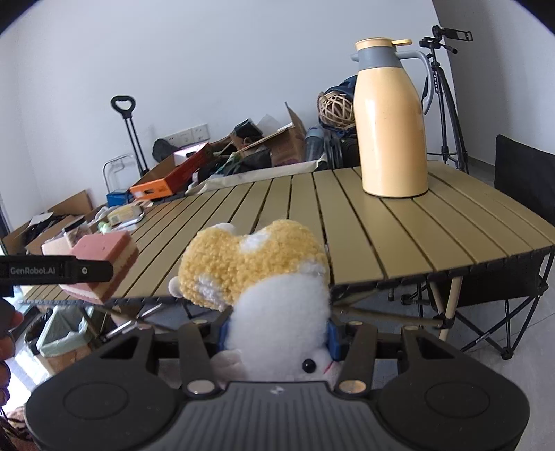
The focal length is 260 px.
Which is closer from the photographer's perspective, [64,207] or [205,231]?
[205,231]

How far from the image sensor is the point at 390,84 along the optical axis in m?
0.356

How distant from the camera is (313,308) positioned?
0.365 ft

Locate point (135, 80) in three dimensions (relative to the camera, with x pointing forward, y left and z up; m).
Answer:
(1.063, 0.816, 0.968)

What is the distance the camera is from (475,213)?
1.109 ft

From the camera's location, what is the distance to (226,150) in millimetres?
1136

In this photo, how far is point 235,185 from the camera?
80.1 centimetres

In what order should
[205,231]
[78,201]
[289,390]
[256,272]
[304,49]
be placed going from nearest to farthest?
[289,390]
[256,272]
[205,231]
[304,49]
[78,201]

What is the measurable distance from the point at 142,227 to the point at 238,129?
670 mm

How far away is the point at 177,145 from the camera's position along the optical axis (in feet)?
4.176

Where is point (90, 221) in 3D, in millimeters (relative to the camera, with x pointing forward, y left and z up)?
(1264, 1157, 178)

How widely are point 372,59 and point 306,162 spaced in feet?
1.496

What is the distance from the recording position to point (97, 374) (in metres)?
0.052

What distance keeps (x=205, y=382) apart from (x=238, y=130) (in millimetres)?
1168

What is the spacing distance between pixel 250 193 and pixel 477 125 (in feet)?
9.260

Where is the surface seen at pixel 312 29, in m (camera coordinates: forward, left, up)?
(0.928, -0.169, 1.102)

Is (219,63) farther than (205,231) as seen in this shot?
Yes

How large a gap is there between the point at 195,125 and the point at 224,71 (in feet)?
1.091

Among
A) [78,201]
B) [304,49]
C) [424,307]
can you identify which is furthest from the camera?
[78,201]

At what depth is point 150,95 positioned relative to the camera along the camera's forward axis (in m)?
1.122

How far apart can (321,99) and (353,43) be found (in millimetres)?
392

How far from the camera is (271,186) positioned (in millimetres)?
697

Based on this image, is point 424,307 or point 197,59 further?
point 197,59
